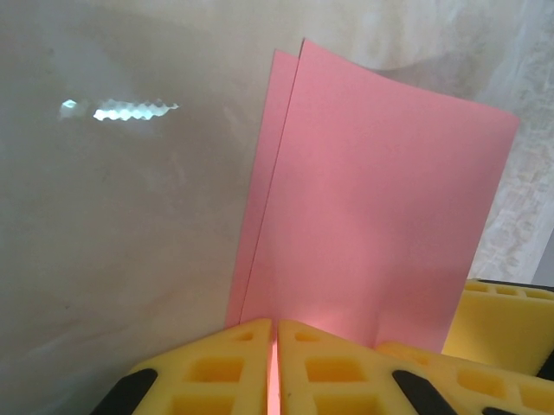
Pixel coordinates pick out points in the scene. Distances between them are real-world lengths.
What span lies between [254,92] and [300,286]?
0.052 metres

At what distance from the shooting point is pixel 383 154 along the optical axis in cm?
9.6

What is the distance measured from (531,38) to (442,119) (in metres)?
0.090

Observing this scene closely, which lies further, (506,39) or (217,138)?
(506,39)

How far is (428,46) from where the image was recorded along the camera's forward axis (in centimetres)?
10.0

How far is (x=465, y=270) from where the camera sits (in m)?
0.125

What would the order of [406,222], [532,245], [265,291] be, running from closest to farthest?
[265,291] < [406,222] < [532,245]

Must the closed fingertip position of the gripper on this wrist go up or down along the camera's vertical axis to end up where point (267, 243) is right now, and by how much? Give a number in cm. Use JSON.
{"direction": "up", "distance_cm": 2.6}

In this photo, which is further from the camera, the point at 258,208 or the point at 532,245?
the point at 532,245

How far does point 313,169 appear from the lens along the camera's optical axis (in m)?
0.083

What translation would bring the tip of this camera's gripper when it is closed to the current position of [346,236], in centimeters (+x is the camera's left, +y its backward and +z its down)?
(-2.1, -0.4, -2.7)

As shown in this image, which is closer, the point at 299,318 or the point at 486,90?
the point at 299,318

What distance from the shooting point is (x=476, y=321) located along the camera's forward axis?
131mm

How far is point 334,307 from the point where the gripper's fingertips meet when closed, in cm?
2.1

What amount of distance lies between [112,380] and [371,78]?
90mm

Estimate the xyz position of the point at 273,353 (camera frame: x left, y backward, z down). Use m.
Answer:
(-0.001, -0.089, 0.037)

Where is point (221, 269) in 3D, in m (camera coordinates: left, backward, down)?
(0.011, -0.075, 0.013)

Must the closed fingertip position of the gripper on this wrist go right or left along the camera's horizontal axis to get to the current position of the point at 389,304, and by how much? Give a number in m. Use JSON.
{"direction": "right", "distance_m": 0.039}

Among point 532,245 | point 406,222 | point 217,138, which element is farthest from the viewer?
point 532,245

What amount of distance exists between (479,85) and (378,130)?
70 mm

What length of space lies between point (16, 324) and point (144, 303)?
0.066 ft

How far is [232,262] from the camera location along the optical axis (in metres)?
0.077

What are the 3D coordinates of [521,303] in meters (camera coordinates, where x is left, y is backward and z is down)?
(-0.092, -0.124, 0.034)

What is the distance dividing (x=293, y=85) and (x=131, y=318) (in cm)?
5.7

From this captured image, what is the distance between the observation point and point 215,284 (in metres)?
0.076

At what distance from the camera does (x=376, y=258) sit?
0.107 metres

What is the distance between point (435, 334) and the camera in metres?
0.122
